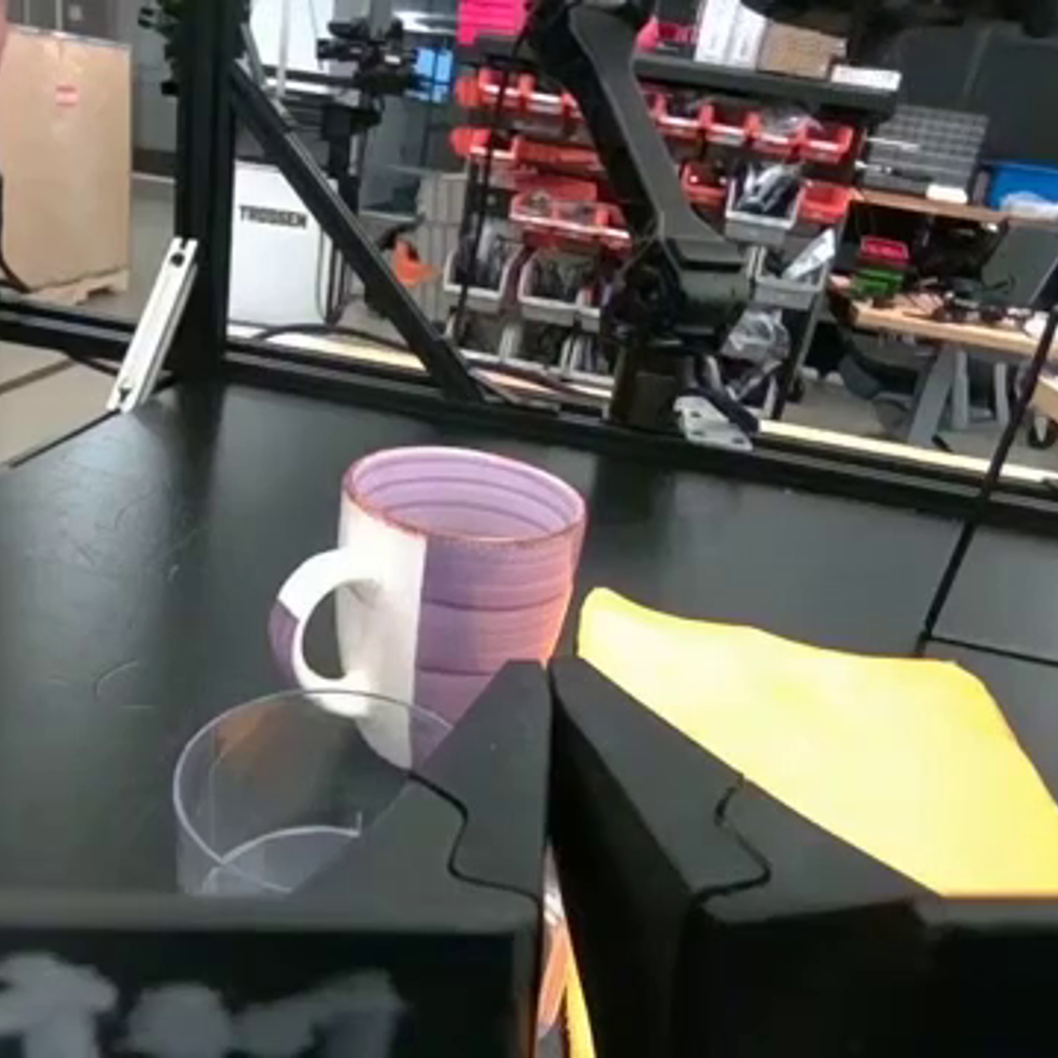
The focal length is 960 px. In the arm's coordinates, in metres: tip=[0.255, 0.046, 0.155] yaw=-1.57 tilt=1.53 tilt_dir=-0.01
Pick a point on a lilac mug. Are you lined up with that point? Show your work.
Lilac mug: at (448, 571)
Where the gripper would land, going straight down: below the image
Gap right in the image ≈ -0.002 m
Gap up in the image ≈ 0.182 m
Image right, in the arm's axes = (cos(yaw), sin(yaw)) = (cos(-1.57), sin(-1.57)) = (0.001, -1.000)
Image up, in the arm's axes = (-sin(yaw), cos(yaw)) = (1.000, 0.001)
Move = gap right × image right + gap up × image up = -0.002 × (0.001, -1.000) + 0.182 × (1.000, 0.001) = (0.182, 0.002) m
Target = tip + move = (0.255, 0.046) + (0.182, 0.002) = (0.437, 0.048) m
Distance to move = √(0.182² + 0.002²) = 0.182 m
Lined up (within 0.02 m)? 0.182 ≥ 0.02, so no
